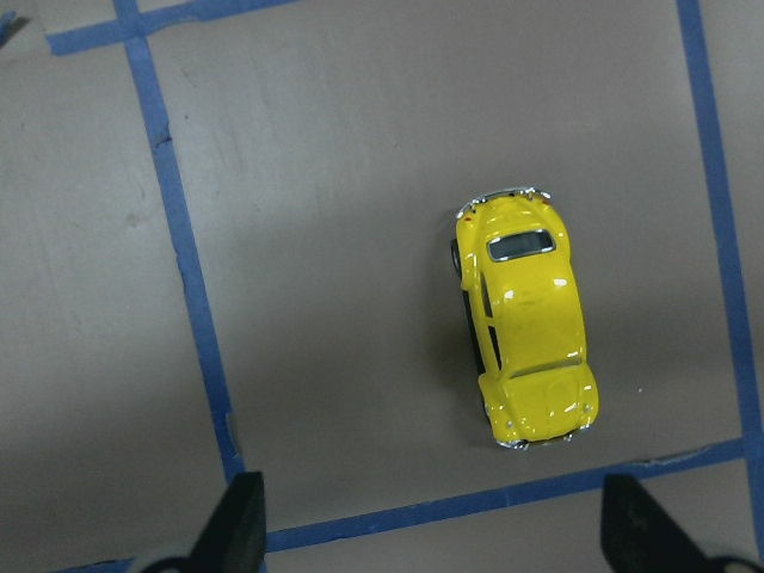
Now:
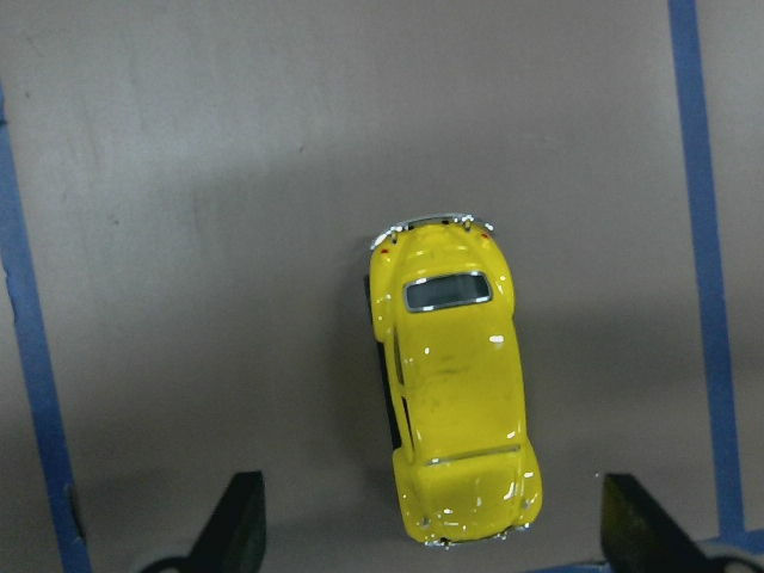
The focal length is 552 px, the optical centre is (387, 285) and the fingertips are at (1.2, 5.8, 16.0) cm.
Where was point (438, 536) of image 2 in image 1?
[520, 437]
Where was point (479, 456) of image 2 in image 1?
[550, 369]
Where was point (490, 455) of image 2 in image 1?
[558, 368]
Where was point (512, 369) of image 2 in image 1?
[573, 301]
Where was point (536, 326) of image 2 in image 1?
[588, 289]
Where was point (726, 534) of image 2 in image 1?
[747, 434]
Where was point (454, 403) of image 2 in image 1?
[532, 327]
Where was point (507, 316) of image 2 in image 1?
[566, 261]
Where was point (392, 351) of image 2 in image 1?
[479, 293]
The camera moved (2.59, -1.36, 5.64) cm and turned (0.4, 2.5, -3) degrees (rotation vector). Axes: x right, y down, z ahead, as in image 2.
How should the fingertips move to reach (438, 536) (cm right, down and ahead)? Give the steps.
Same point in image 1: (520, 437)
Lens distortion: small
With the camera's turn undone = (520, 437) rotated by (-0.4, -2.5, 3) degrees = (487, 446)
Disparity in y = 446 - 536 = -90 px
Pixels from centre = 446 - 285 = 161 px
Depth = (focal length * move down - pixels from centre * move ahead) / disparity = (552 * (-1.36) - 161 * 5.64) / (-90) = (-750.72 - 908.04) / (-90) = -1658.76 / (-90) = 18.4 cm
Right of the camera = (x - centre x) * depth / focal length = (438 - 387) * 18.4 / 552 = 1.7 cm
Down from the camera = (y - centre y) * depth / focal length = (536 - 285) * 18.4 / 552 = 8.4 cm
From the fingertips = (right, down, depth) - fingertips = (1.7, 8.4, 18.4) - (1.2, 5.8, 16.0) = (0.5, 2.6, 2.4) cm
Would closing now pinch that exact spot? no
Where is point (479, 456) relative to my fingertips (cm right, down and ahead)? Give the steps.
Same point in image 1: (550, 369)
Lens distortion: small
With the camera's turn undone = (550, 369) rotated by (-0.4, -2.5, 3) degrees = (520, 380)
Disparity in y = 380 - 456 = -76 px
Pixels from centre = 380 - 285 = 95 px
Depth = (focal length * move down - pixels from centre * move ahead) / disparity = (552 * (-1.36) - 95 * 5.64) / (-76) = (-750.72 - 535.8) / (-76) = -1286.52 / (-76) = 16.9 cm
Right of the camera = (x - centre x) * depth / focal length = (479 - 387) * 16.9 / 552 = 2.8 cm
Down from the camera = (y - centre y) * depth / focal length = (456 - 285) * 16.9 / 552 = 5.2 cm
From the fingertips = (right, down, depth) - fingertips = (2.8, 5.2, 16.9) - (1.2, 5.8, 16.0) = (1.6, -0.6, 0.9) cm
Would closing now pinch that exact spot? maybe
